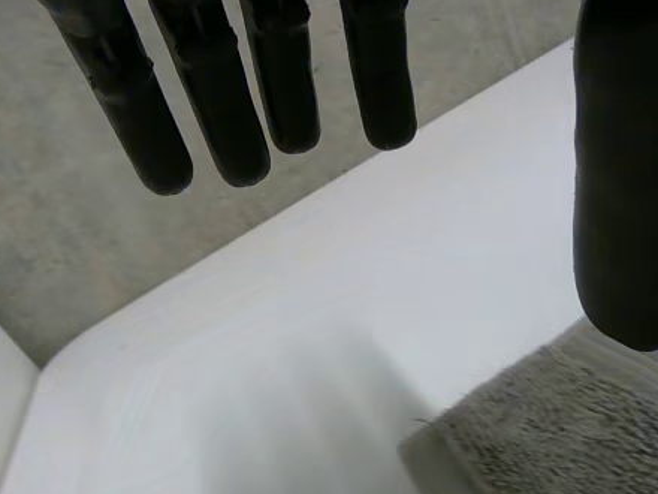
- Which is at a greater distance from the camera, pixel 142,379 or pixel 491,427?
= pixel 142,379
- How far into the scene is pixel 151,17, counting from the camera? I need it in inches. Digits only.
= 19.8
- Quick one: depth of pixel 68,162? I need it in inches. Digits only.
= 20.4
- What distance separates pixel 172,463 from pixel 142,379? I need it in inches. Digits only.
= 4.5
- Please report the distance between the lens and pixel 172,463. I need it in inches. Digits only.
= 11.9
- Along the viewing direction, how far away is pixel 341,364? I need it in inches. Digits only.
= 12.0
